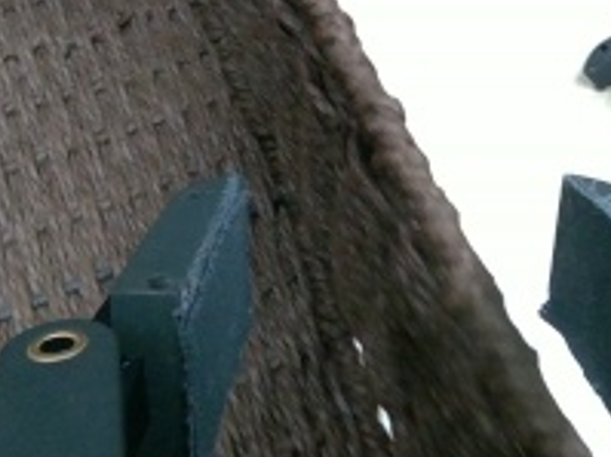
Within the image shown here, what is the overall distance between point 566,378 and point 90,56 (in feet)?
0.693

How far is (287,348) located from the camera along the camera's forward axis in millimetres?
218

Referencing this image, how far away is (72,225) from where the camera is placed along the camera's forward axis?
0.233 metres

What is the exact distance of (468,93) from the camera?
0.275 metres

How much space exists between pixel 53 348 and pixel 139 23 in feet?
0.710

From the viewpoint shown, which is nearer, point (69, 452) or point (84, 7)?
point (69, 452)

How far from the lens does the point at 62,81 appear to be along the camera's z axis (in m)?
0.254

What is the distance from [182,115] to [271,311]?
82 millimetres

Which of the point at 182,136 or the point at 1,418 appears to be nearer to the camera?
the point at 1,418

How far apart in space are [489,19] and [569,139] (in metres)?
0.068

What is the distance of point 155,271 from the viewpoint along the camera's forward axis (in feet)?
0.262

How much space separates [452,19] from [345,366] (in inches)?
6.67

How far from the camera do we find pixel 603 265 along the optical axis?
9.0 cm

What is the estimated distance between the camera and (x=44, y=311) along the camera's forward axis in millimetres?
222

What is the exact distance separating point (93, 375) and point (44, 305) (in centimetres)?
16.8

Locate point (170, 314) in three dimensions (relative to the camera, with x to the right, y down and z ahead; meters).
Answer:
(-0.015, 0.009, 0.076)

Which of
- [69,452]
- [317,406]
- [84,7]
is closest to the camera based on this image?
[69,452]

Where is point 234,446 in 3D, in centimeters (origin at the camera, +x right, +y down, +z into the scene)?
(-2.1, 6.5, 20.7)

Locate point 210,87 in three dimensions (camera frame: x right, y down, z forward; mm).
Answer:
(-36, -54, 255)

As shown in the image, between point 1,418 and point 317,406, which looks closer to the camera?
point 1,418

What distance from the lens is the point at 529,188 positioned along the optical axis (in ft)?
0.845

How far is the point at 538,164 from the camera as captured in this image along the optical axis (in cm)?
26.2

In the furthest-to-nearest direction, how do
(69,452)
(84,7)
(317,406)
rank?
(84,7) > (317,406) > (69,452)
